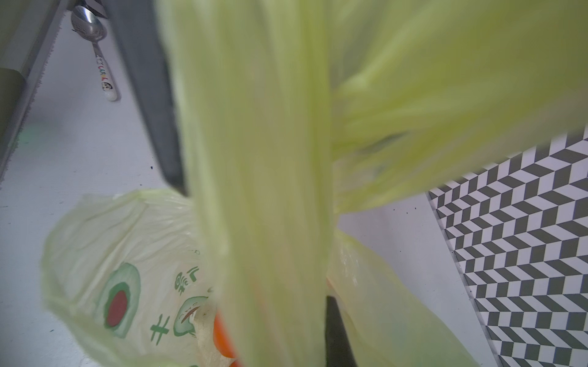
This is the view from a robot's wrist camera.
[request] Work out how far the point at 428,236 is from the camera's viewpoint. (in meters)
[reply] It's roughly 0.490 meters from the lens.
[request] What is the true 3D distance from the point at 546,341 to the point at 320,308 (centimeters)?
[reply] Approximately 49.4 centimeters.
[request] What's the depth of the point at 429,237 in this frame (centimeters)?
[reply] That's 48.9 centimeters.
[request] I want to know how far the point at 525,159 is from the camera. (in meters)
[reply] Maybe 0.362 meters.
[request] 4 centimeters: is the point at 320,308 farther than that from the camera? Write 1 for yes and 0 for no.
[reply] 1
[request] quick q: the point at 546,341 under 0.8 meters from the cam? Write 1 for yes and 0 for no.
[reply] 1
